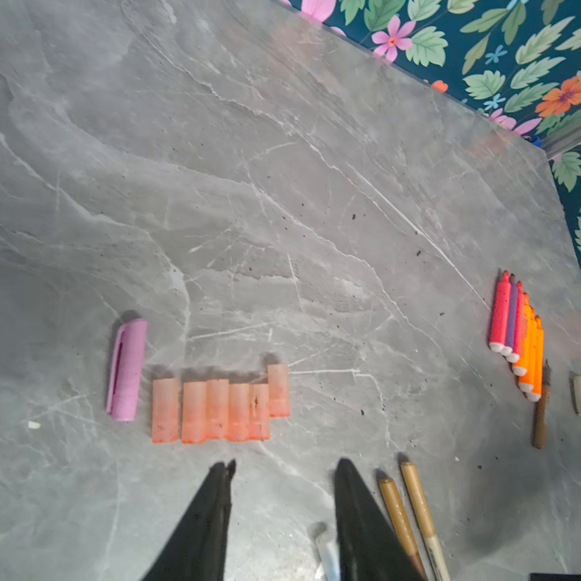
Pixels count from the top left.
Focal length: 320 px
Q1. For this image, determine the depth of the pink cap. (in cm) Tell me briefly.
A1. The depth is 19.8 cm.

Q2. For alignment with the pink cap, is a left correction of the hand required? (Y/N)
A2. Y

